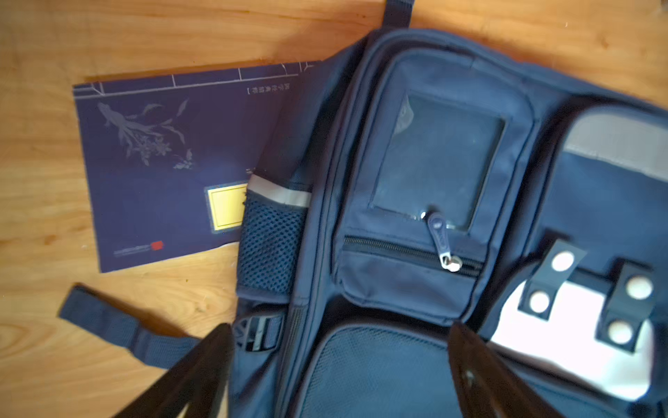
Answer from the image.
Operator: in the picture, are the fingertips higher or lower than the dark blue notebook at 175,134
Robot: lower
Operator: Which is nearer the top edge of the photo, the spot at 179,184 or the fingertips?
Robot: the spot at 179,184
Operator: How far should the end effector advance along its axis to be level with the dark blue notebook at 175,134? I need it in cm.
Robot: about 12.6cm
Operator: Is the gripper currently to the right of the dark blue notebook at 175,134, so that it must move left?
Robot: yes
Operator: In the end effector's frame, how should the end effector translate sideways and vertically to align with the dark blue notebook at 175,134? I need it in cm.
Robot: left: 12.6cm, up: 4.9cm
